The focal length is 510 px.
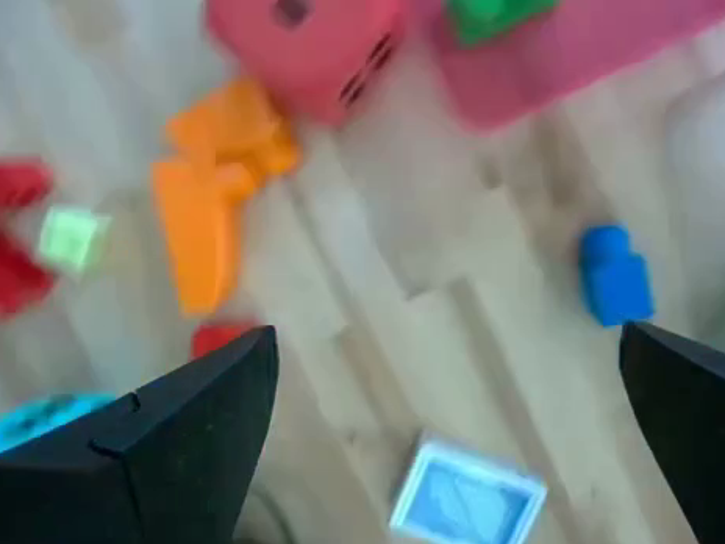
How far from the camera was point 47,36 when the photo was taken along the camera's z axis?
348 mm

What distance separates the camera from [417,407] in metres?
0.35

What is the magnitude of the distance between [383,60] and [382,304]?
0.502ft

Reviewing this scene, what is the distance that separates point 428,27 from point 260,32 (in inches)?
4.61

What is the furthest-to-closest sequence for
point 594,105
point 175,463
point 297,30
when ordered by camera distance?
point 594,105 → point 297,30 → point 175,463

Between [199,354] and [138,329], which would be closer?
[199,354]

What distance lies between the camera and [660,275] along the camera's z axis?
31.9 centimetres

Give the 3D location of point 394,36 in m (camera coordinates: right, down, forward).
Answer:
(0.018, -0.127, 0.273)

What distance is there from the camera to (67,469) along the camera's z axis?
5.4 centimetres

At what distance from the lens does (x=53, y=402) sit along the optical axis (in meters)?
0.36

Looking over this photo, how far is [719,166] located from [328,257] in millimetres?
262

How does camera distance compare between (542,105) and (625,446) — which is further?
(625,446)

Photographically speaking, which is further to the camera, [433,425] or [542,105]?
[433,425]

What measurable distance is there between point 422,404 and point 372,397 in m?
0.04

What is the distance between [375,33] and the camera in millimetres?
251

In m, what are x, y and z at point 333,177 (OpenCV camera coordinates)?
(-0.018, -0.062, 0.337)

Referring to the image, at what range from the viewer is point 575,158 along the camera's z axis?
1.034 feet

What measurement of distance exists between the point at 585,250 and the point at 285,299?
20.0 centimetres

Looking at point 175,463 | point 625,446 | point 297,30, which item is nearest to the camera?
point 175,463

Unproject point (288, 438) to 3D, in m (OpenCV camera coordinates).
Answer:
(-0.052, 0.118, 0.368)

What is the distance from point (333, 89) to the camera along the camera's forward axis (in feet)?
0.86

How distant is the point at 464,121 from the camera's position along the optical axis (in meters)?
0.32

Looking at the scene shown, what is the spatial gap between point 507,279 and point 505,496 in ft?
0.48
